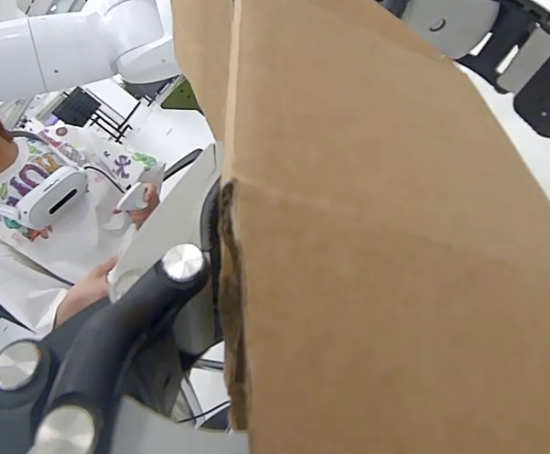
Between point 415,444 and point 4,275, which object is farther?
point 4,275

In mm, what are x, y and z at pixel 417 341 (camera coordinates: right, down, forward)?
(21, 17, 70)

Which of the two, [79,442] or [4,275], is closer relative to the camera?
[79,442]

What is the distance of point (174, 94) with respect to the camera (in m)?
1.033

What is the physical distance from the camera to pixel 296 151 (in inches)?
3.01

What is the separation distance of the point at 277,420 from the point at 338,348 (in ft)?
0.041

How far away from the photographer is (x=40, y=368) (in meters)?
0.071

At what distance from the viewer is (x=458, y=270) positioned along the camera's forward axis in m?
0.078

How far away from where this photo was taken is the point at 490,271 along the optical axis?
0.082 meters

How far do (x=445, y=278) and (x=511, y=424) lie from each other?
23 mm

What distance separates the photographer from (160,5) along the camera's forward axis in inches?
16.87

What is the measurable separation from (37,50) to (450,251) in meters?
0.514

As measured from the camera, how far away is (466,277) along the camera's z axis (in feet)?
0.257

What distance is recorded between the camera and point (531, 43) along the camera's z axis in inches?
8.24

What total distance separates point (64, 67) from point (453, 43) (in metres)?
0.425

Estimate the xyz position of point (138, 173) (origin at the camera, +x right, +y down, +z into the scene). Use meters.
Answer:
(-0.319, -0.124, 0.990)

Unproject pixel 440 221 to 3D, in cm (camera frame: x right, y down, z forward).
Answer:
(3.0, -0.1, 8.2)

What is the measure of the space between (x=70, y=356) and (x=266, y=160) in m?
0.043

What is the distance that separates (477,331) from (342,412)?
0.029 m

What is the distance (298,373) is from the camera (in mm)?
61
